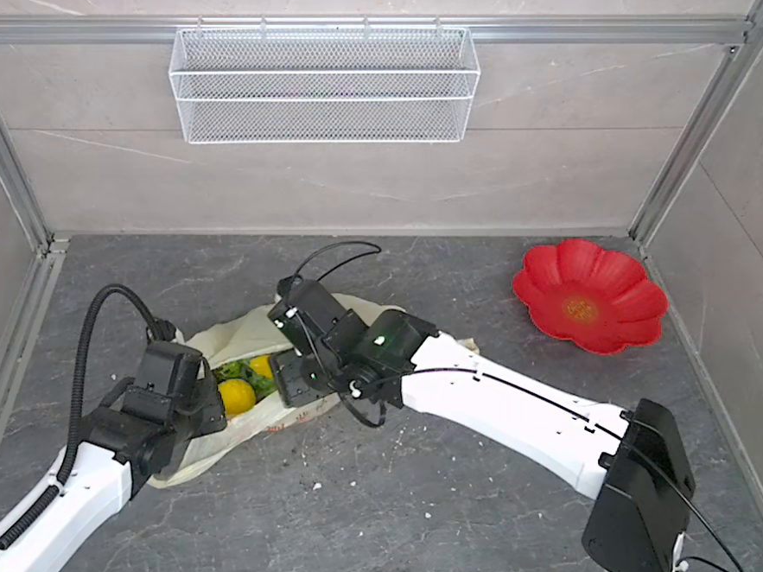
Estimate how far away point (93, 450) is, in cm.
56.6
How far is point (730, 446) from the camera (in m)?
1.01
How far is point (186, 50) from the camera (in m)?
0.94
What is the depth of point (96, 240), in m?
1.22
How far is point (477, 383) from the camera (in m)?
0.54
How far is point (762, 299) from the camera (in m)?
0.96
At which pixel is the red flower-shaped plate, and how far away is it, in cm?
(583, 292), 114.5 cm
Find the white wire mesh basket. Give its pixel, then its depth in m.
(223, 94), 0.955 m
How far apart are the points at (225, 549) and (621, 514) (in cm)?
55.4
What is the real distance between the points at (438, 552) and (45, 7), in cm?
95.5
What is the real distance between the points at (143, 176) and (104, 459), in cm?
71.2
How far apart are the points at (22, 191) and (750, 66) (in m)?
1.23
